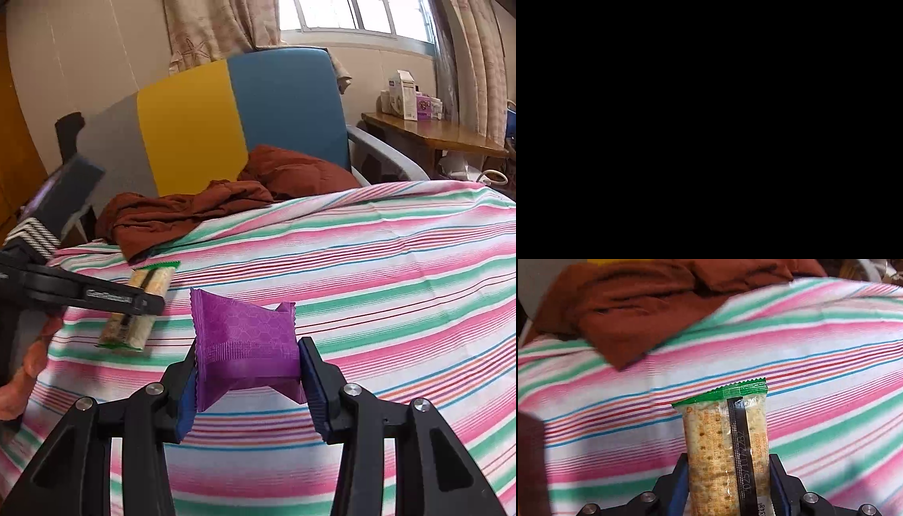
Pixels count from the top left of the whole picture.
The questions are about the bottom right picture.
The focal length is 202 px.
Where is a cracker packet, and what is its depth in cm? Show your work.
Location: (726, 471)
Opposite edges: (689, 473), (769, 465)
Size in pixels = √((769 - 689)² + (473 - 465)²) = 80 px
Real size ≈ 4.5 cm
Depth = focal length · real size / size in pixels = 202 · 4.5 / 80 = 11.4 cm
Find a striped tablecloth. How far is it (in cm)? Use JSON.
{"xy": [844, 373], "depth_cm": 19.9}
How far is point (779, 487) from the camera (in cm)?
8.8
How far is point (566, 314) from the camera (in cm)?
14.9
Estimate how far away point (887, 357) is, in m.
0.21
